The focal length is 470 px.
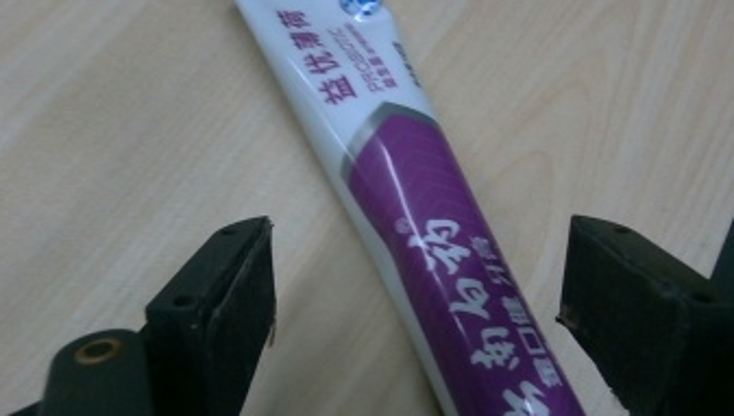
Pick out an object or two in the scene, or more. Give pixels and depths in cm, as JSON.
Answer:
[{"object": "toothpaste tube", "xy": [434, 247], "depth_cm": 10.9}]

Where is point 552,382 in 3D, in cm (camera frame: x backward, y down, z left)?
(-9.3, 3.5, -3.7)

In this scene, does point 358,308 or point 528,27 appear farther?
point 528,27

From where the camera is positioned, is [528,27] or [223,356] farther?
[528,27]

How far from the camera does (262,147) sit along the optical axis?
140mm

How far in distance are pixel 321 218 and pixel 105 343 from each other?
0.075 metres

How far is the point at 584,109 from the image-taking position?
153 millimetres

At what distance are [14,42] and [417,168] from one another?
125mm

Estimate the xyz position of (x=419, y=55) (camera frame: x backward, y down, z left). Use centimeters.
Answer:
(-15.3, -4.9, -1.7)

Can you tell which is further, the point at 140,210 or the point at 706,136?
the point at 706,136

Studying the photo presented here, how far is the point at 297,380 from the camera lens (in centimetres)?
12.2

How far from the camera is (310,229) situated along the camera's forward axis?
5.27 inches

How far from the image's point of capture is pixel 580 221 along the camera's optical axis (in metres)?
0.088

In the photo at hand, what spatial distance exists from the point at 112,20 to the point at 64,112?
3.2 centimetres

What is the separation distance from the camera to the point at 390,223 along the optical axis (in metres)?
0.114

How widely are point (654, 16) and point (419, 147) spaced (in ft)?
0.385

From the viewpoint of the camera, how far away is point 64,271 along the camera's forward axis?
0.125 meters

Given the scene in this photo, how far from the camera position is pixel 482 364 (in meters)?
0.100
